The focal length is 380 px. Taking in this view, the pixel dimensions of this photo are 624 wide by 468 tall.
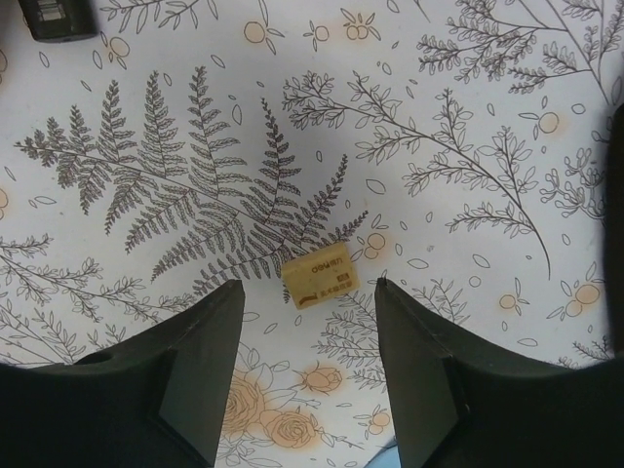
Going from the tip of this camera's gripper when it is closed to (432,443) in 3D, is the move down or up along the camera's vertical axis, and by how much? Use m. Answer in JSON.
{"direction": "down", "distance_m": 0.023}

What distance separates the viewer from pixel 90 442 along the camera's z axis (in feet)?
0.176

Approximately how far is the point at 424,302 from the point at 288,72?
0.422ft

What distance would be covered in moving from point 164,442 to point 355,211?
0.425ft

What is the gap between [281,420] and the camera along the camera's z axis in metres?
0.218

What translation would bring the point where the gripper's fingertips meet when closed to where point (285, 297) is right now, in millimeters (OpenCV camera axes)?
(-12, 11, 45)

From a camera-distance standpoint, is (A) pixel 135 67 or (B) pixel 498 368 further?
(A) pixel 135 67

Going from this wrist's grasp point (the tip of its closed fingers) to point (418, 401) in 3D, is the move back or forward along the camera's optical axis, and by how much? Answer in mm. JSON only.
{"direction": "back", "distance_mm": 60}

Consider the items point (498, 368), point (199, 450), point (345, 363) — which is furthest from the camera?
point (345, 363)

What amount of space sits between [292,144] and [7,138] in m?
0.125

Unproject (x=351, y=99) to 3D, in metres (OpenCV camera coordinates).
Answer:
(0.017, -0.060, 0.165)

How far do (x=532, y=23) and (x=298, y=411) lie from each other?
0.724 ft

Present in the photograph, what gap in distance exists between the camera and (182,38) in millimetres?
156

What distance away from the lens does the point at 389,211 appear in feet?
0.594

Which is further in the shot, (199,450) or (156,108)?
(156,108)

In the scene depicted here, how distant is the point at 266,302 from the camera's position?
0.195 meters

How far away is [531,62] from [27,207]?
234mm

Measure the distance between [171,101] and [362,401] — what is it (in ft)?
0.599

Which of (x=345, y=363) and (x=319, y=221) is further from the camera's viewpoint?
(x=345, y=363)

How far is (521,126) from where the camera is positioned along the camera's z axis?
170mm

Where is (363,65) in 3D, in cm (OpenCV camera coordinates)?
(2.1, -7.3, 16.1)

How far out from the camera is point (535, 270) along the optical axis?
0.633 feet

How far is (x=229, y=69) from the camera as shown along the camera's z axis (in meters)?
0.160

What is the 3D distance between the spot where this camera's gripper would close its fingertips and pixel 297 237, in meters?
0.040

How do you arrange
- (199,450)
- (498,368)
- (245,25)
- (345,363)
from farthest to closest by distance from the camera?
(345,363)
(245,25)
(199,450)
(498,368)

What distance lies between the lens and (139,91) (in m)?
0.162

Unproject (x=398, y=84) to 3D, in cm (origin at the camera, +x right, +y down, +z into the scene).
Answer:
(3.7, -6.6, 16.4)
